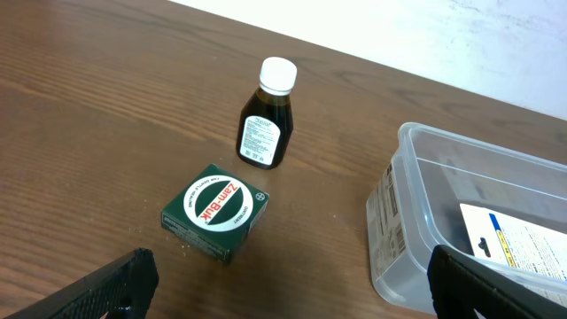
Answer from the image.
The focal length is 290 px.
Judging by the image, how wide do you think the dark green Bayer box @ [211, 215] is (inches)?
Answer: 2.5in
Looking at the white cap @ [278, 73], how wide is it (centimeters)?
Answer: 2.9cm
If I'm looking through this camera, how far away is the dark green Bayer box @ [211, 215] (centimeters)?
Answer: 22.9cm
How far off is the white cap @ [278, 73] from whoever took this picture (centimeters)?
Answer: 24.1cm
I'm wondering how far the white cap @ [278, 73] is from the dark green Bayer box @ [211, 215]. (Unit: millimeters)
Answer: 129mm
